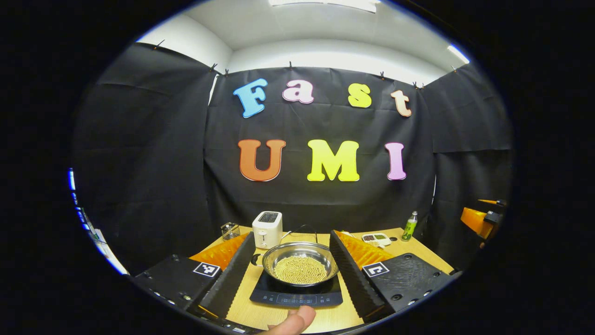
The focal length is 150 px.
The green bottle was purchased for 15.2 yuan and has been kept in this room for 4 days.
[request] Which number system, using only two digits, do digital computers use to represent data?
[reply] The binary system
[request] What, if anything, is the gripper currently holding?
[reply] Nothing; its jaws are open
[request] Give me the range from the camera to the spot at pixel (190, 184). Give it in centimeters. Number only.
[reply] 77.8
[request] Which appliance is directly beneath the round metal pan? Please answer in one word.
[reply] Cooktop
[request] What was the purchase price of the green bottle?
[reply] The green bottle was purchased for 15.2 yuan.
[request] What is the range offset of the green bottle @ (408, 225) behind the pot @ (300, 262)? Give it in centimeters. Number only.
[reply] 10.7
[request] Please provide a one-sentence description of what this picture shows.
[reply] A fisheye view shows an open gripper before a metal pan of small yellowish pieces on a black cooktop, with a white toaster and a green bottle on the desk and colourful letters spelling "Fast UMI" on a black curtain behind.
